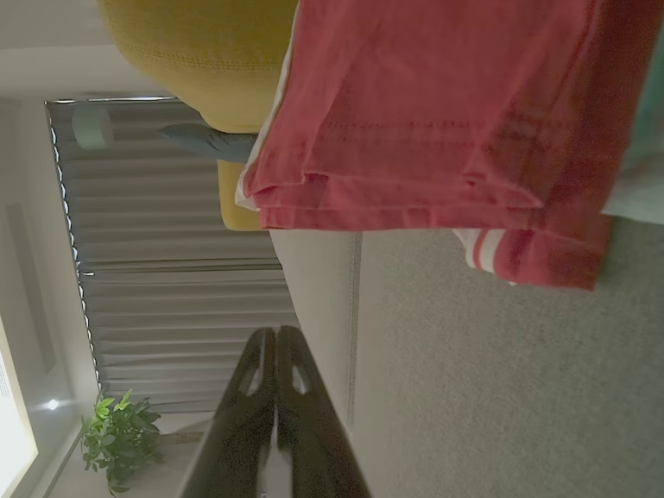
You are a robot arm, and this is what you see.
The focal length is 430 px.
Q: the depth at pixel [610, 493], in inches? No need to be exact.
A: About 6 inches.
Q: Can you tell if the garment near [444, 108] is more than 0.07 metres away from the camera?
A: Yep.
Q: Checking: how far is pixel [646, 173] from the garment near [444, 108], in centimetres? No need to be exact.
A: About 6 centimetres.
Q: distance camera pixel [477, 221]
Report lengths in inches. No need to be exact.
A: About 5 inches.
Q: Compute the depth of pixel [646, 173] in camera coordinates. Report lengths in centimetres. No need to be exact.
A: About 13 centimetres.
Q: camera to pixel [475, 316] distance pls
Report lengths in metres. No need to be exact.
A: About 0.22 metres.
